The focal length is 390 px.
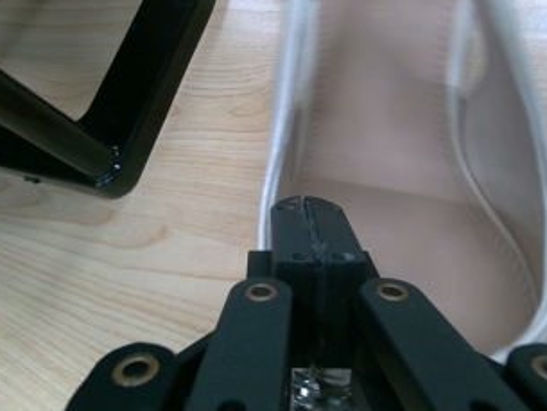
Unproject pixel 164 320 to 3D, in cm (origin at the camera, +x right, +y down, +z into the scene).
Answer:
(-4.3, 4.5, 15.1)

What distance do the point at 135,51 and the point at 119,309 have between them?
5.07 inches

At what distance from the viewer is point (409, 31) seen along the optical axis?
15.3cm

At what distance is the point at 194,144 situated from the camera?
0.586ft

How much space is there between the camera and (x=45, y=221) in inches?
7.72

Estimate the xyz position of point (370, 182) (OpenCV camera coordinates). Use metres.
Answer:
(0.035, -0.008, 0.143)

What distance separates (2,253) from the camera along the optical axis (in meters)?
0.199

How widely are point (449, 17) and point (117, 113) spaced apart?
0.148 meters

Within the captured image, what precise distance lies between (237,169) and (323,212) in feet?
0.229

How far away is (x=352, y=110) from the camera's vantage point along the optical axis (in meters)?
0.153

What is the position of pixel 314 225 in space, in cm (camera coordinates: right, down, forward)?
(1.0, 0.5, 9.4)

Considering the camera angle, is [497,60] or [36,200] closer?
[497,60]

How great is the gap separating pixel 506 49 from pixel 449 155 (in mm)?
44

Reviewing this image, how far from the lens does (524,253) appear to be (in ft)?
0.335

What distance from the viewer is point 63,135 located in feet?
0.497

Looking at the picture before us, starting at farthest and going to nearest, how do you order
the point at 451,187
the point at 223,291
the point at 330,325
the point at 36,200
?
the point at 36,200
the point at 223,291
the point at 451,187
the point at 330,325

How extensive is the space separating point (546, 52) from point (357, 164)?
7.6 centimetres

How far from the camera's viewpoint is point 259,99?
0.573 ft

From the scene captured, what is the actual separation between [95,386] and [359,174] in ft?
0.364

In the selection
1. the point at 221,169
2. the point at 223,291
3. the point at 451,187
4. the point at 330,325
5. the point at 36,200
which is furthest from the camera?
the point at 36,200

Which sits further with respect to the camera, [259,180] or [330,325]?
[259,180]

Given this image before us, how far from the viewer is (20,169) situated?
201mm

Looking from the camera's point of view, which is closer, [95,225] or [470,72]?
[470,72]
